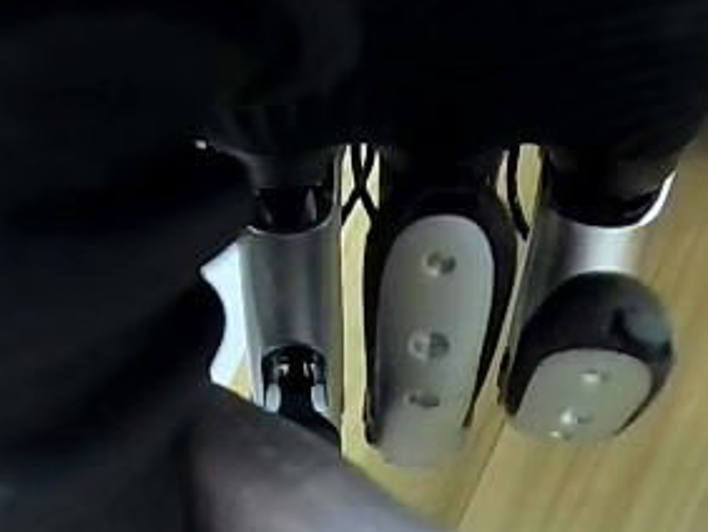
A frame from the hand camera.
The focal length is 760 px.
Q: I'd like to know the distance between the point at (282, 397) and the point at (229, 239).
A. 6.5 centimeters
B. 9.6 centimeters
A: A
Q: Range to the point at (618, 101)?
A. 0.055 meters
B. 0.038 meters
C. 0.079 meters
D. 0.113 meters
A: C
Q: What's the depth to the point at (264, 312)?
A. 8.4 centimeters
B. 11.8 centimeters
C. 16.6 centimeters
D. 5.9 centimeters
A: B
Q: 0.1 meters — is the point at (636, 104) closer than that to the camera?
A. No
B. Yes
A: B
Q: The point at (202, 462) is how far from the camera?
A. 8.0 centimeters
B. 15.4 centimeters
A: A
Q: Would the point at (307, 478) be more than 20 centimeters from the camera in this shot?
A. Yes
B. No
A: B
